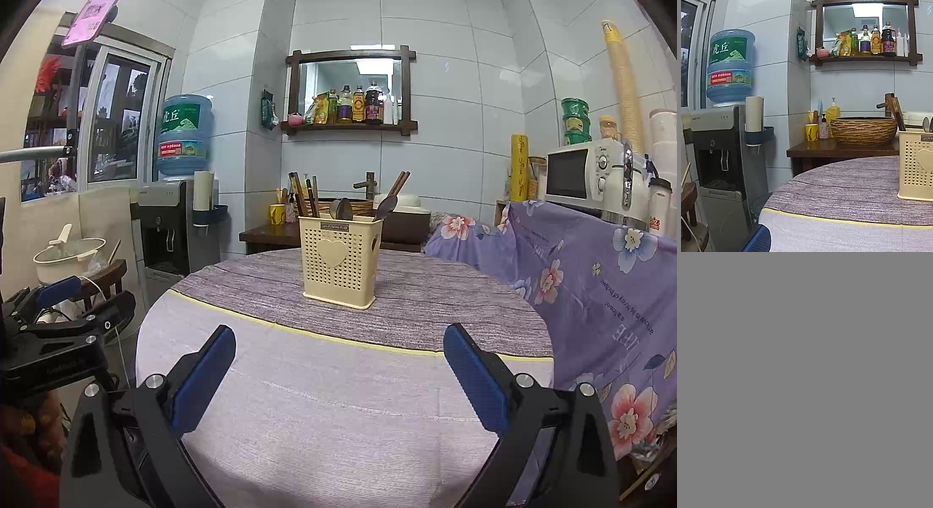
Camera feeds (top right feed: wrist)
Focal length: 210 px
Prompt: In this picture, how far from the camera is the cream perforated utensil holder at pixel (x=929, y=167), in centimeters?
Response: 37.3 centimeters.

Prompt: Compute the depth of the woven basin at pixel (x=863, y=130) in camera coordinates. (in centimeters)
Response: Around 100.5 centimeters.

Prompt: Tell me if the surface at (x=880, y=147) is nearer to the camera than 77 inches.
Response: yep

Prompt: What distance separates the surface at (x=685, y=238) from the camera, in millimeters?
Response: I'd estimate 456 millimeters.

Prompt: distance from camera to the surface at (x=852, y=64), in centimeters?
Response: The depth is 141.7 centimeters.

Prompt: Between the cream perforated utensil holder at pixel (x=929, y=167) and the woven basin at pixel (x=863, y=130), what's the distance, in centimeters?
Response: About 63.6 centimeters.

